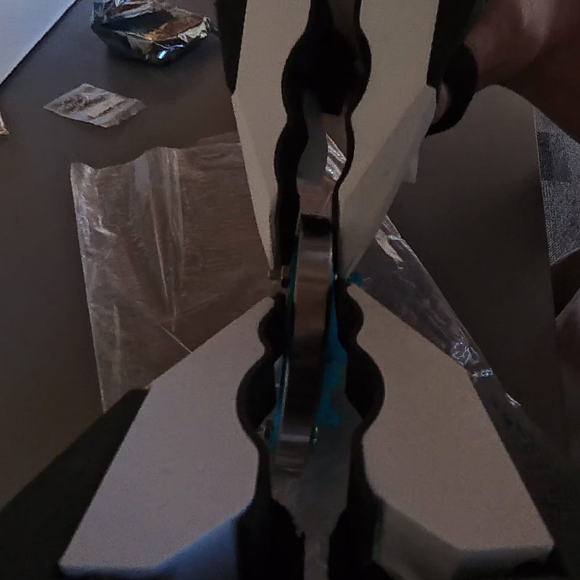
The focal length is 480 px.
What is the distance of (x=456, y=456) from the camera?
7.6cm

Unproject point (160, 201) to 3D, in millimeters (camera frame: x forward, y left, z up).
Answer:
(306, 77, 51)

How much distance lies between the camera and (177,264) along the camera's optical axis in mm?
271

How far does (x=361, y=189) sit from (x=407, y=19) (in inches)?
2.11

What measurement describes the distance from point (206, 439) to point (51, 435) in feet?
0.522

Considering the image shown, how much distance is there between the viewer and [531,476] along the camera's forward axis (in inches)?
2.81

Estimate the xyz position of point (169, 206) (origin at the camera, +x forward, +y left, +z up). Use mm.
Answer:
(303, 71, 48)

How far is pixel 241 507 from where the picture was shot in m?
0.068

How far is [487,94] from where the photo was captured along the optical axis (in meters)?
0.380

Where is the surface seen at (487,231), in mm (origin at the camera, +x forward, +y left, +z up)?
(284, -118, 33)

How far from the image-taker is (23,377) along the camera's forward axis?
0.228 m

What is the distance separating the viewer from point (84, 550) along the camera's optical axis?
6.4 cm

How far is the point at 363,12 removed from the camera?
16.2 cm

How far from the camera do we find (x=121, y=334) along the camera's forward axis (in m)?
0.242
